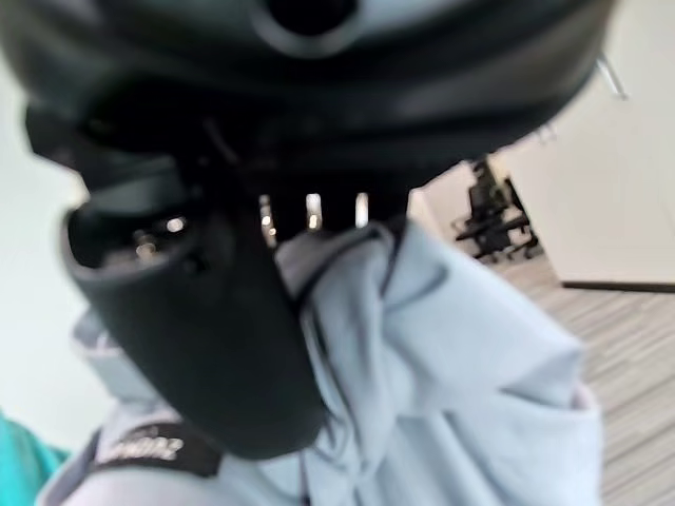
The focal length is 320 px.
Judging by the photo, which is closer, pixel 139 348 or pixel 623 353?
pixel 139 348

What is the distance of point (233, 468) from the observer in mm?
100

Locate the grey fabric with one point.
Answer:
[454,359]

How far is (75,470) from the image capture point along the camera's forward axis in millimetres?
132

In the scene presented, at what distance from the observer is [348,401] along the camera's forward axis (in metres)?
0.093

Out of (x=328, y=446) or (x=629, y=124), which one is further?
(x=629, y=124)

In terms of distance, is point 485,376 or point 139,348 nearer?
point 139,348

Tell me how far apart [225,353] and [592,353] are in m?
1.621

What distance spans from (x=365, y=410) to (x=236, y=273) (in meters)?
0.055

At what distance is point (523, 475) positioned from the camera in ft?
0.316

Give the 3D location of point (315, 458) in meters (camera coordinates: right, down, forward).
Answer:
(-0.006, 0.061, 0.100)

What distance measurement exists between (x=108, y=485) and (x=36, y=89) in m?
0.118

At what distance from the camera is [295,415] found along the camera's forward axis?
3.53 inches

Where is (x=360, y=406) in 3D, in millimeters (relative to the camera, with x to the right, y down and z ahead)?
(7, 42, 93)

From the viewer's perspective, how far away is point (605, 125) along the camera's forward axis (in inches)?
52.83

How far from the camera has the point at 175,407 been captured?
83mm

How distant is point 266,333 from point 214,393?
22 mm

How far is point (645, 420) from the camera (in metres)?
0.871
